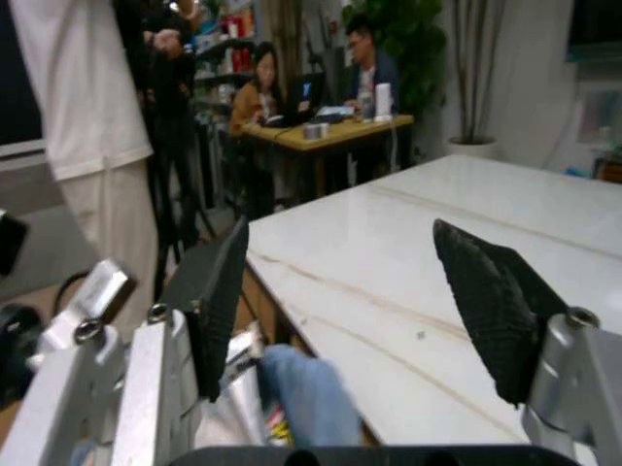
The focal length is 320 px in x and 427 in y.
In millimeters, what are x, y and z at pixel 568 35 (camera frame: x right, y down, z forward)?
(1580, -896, 1903)

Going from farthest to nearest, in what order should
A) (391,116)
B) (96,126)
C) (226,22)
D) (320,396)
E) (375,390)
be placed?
(226,22), (391,116), (96,126), (375,390), (320,396)

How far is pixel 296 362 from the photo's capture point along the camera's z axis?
0.831 feet

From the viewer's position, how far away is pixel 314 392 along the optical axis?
0.771 ft

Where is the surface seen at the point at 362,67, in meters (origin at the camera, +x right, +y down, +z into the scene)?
(0.388, -0.897, 2.278)

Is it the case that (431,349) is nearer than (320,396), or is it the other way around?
(320,396)

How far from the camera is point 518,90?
228.9cm

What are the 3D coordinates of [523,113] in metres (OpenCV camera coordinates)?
(1.570, -0.651, 2.280)

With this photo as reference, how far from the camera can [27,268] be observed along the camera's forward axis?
2.50 m

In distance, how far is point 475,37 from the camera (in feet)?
7.44

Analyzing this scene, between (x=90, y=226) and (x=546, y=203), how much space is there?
4.302ft

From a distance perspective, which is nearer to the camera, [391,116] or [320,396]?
[320,396]

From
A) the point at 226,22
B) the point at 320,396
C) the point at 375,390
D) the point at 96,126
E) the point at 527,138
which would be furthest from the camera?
the point at 226,22

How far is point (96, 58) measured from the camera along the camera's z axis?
0.97 metres

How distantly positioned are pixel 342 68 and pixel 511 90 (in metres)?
1.42

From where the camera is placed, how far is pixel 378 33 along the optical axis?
100.49 inches

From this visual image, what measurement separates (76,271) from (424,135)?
3152mm

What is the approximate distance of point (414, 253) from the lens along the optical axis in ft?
1.89

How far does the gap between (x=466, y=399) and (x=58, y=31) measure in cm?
119.7

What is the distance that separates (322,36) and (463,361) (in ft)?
11.30

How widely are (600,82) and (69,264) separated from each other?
150.85 inches

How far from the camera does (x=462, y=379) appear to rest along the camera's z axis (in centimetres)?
34.8
